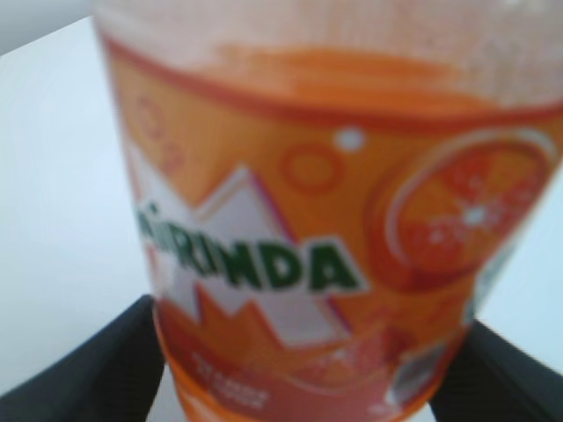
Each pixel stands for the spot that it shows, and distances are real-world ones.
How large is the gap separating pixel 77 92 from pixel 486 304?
324 mm

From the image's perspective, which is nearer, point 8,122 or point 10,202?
point 10,202

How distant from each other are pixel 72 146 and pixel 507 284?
283 millimetres

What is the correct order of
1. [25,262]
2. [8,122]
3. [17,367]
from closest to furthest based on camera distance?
[17,367] → [25,262] → [8,122]

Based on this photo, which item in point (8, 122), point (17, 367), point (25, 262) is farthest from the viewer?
point (8, 122)

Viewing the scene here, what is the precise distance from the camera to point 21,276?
0.217 meters

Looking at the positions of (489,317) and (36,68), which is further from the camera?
(36,68)

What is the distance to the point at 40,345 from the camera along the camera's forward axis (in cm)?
19.2

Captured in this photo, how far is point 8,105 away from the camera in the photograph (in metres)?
0.326

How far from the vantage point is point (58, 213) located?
25.1 cm

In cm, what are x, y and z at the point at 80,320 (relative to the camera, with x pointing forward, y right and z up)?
(20.2, -9.3, -5.7)

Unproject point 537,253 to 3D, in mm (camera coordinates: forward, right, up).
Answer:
(253, 148, -33)

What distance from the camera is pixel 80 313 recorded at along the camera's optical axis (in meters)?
0.205

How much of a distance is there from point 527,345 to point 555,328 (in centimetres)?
2.1

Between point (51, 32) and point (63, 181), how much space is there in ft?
0.757

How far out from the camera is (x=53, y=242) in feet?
0.770

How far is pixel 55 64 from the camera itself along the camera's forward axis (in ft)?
1.232

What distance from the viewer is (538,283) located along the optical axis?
0.236m

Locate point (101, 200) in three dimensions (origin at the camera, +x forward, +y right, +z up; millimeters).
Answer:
(260, -108, -2)

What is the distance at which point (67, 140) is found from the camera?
0.301 m

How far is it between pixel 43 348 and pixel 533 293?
0.791 feet

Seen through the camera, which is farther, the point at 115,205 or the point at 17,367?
the point at 115,205

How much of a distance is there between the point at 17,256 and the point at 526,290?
0.268 metres
